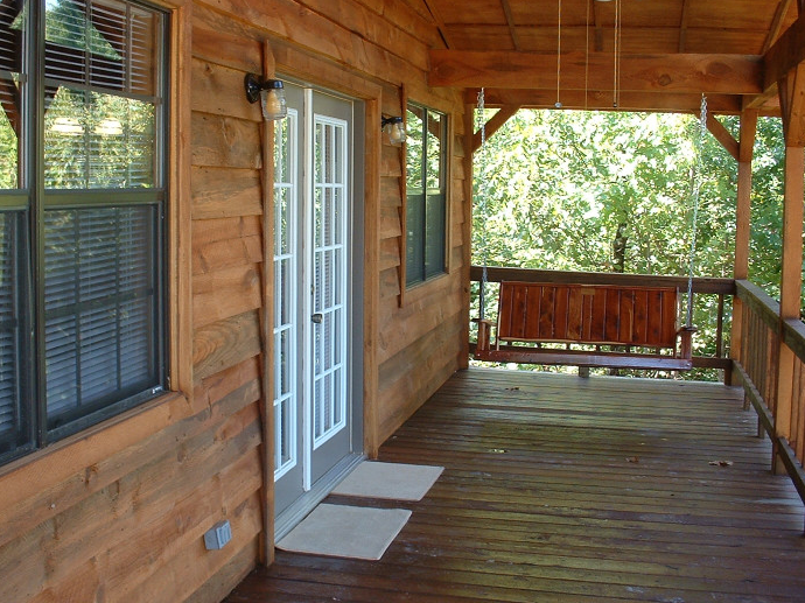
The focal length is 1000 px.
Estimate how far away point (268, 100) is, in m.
3.793
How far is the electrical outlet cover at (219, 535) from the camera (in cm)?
356.5
